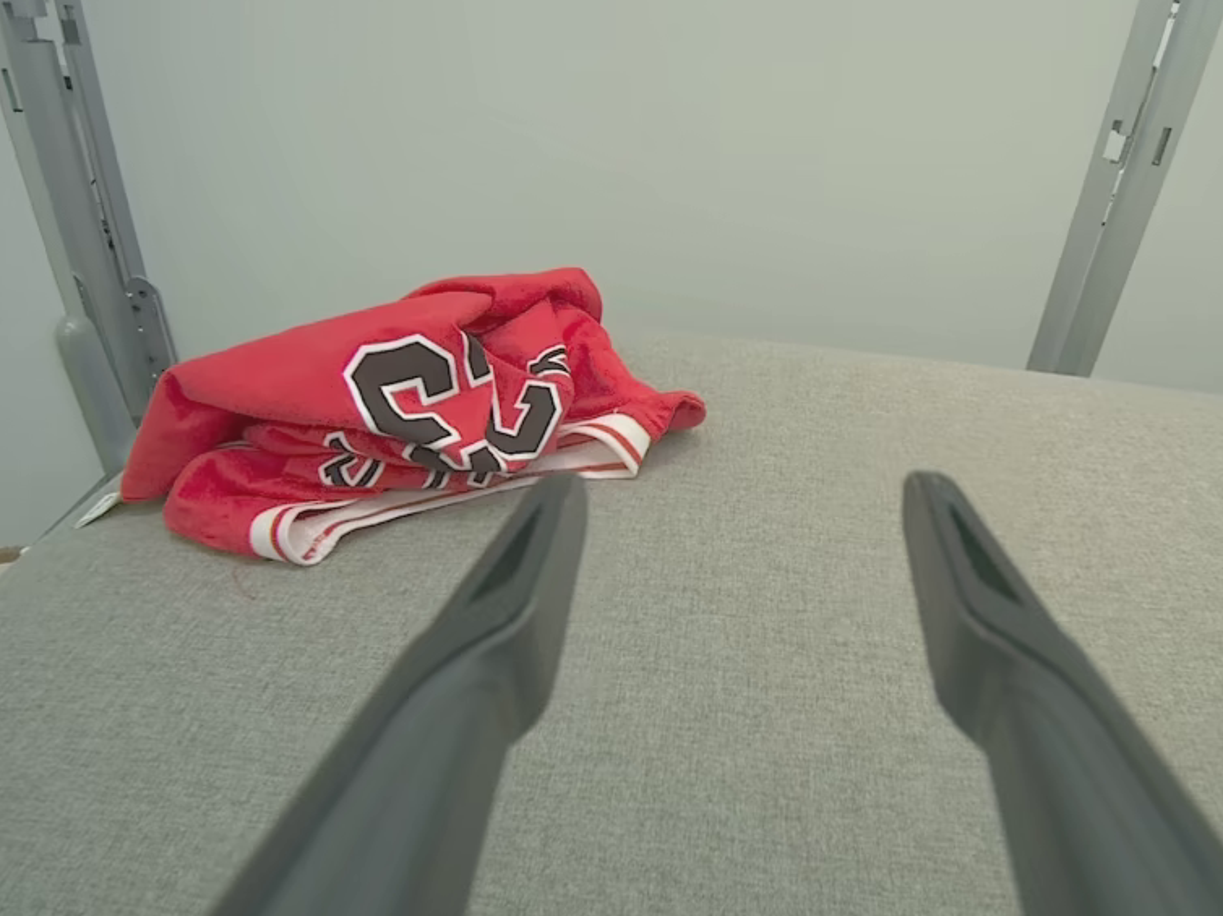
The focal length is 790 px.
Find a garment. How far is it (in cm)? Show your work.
Position in the image: (406, 407)
Opposite edges: (120, 492), (616, 356)
Apparent span = √((616 - 120)² + (492 - 356)²) = 514 px
Actual span ≈ 22.5 cm
Depth = focal length · actual span / apparent span = 790 · 22.5 / 514 = 34.6 cm
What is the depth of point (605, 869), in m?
0.23
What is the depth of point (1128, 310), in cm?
82.7
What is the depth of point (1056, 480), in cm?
40.0
